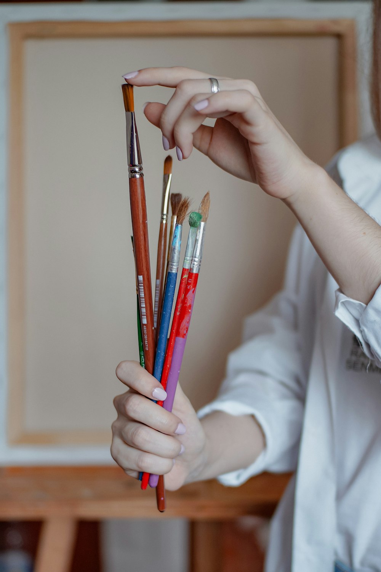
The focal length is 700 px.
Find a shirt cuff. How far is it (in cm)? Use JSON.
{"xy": [237, 412], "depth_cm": 64.9}
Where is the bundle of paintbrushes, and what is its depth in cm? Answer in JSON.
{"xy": [165, 286], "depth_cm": 49.5}
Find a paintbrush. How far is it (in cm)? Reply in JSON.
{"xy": [142, 241], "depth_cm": 47.5}
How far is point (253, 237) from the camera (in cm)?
89.3
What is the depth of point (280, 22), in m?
0.87
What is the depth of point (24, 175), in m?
0.88
